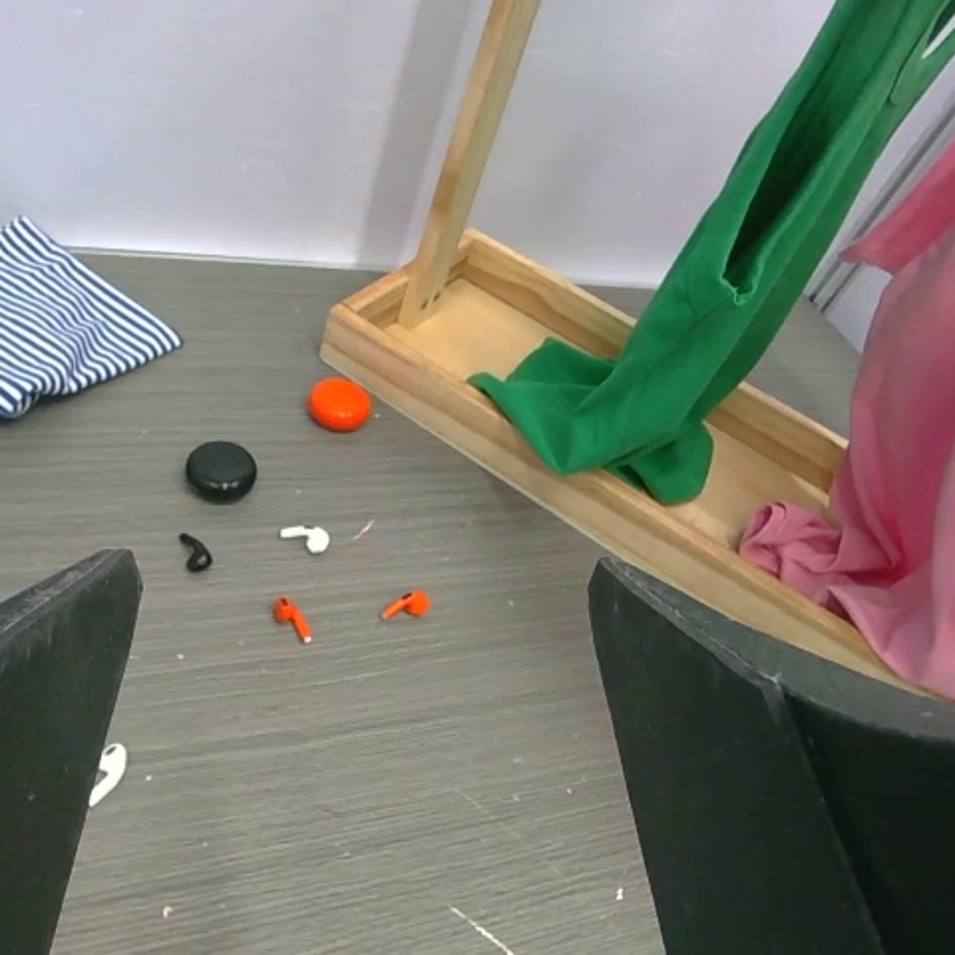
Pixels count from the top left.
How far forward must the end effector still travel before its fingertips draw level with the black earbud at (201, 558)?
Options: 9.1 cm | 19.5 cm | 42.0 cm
19.5 cm
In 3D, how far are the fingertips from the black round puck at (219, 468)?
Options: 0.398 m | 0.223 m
0.398 m
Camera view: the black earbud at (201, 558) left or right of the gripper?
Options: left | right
left
